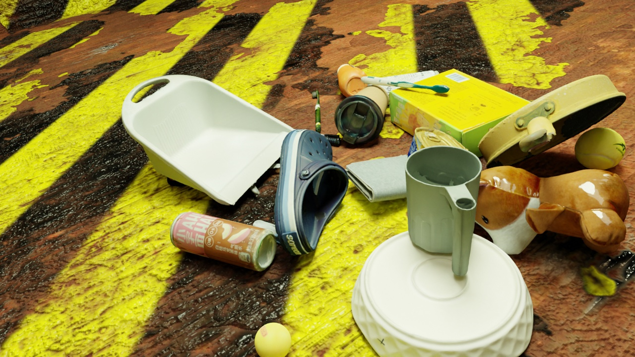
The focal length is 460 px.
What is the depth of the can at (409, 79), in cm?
95.6
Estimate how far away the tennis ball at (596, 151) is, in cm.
68.8
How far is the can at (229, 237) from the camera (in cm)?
63.8
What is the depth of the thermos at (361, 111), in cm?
87.4
